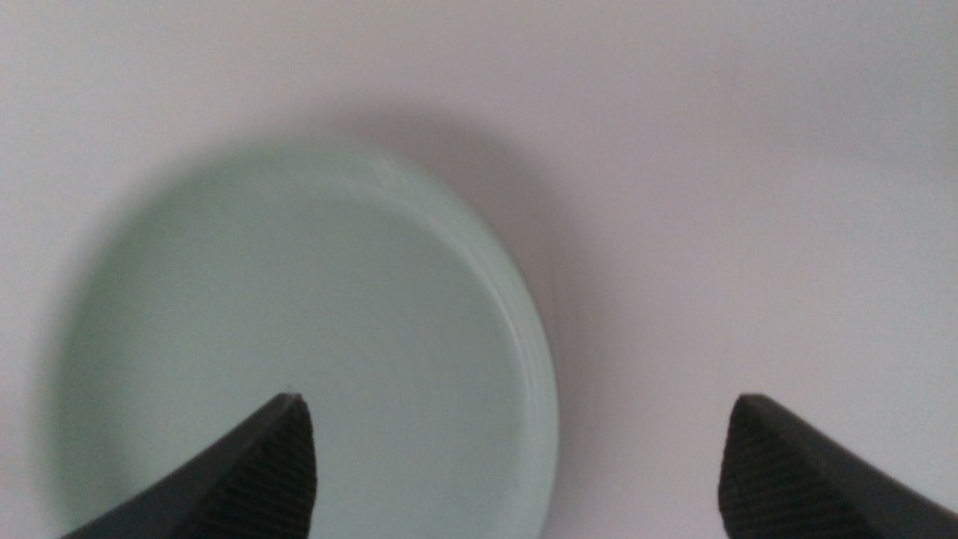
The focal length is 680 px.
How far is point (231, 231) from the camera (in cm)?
26.3
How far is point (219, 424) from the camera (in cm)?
25.8
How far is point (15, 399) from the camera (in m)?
0.277
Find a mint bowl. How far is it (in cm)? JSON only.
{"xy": [301, 345], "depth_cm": 25.5}
